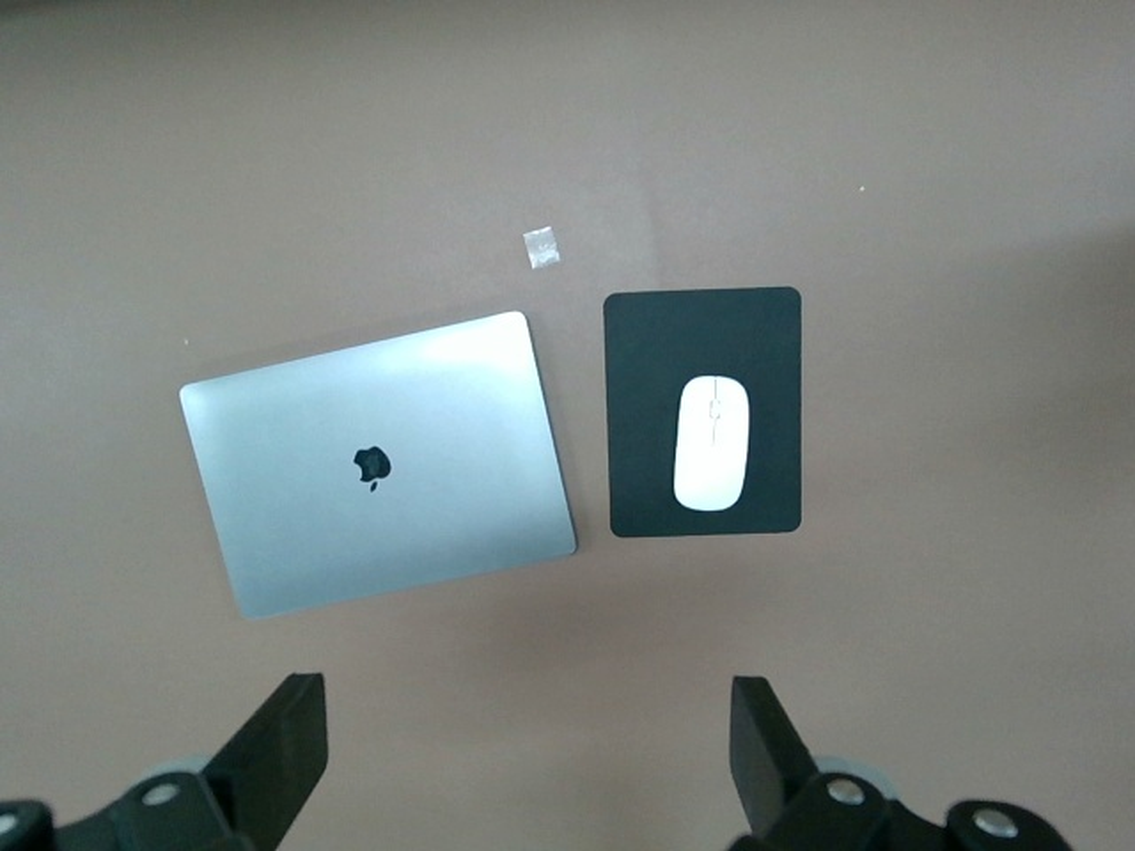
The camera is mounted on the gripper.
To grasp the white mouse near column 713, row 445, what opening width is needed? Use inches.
Approx. 2.3 inches.
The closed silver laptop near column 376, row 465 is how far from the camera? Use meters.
Approx. 0.579 meters.
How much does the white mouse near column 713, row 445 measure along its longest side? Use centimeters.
Approx. 11.4 centimeters.
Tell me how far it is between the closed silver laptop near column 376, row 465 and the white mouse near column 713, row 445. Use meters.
Approx. 0.284 meters.
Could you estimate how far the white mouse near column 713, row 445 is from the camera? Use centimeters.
Approx. 57.7 centimeters.
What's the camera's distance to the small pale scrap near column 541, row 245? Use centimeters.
Approx. 56.5 centimeters.
